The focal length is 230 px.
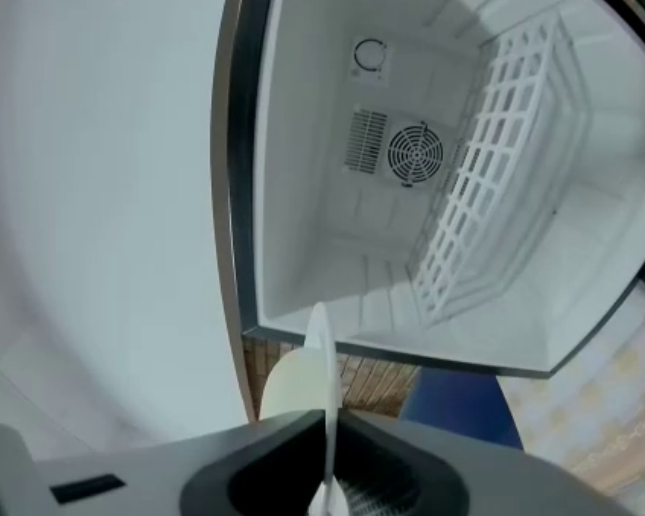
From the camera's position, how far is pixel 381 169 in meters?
0.336

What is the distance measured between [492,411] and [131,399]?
2.098m

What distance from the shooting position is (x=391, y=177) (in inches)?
13.30

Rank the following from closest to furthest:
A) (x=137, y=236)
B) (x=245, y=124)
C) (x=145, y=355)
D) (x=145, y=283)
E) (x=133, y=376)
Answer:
(x=245, y=124)
(x=137, y=236)
(x=145, y=283)
(x=145, y=355)
(x=133, y=376)

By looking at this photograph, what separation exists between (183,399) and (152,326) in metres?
0.610

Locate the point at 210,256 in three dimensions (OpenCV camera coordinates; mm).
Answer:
(-275, -9, 543)

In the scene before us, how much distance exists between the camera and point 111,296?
663mm

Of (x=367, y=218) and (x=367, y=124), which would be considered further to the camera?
(x=367, y=218)

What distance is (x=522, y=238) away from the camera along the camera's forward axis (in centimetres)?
32.9

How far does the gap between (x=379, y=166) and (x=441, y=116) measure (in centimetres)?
11.4

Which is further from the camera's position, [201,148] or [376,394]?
[376,394]

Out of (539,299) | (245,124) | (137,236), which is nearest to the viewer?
(245,124)

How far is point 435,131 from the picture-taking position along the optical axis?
29.3 cm

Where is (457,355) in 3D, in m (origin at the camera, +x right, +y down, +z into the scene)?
(0.160, 0.110, 0.231)

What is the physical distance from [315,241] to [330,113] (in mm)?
193

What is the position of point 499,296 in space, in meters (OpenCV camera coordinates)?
(0.311, 0.056, 0.342)

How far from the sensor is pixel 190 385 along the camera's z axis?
0.894 meters

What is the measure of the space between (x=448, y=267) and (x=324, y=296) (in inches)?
5.88

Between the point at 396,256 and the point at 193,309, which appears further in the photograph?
the point at 193,309

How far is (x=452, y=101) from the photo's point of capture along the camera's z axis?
10.68 inches

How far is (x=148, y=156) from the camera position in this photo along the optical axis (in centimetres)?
43.7

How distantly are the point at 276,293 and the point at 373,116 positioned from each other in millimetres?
270

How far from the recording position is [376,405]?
101.8 cm
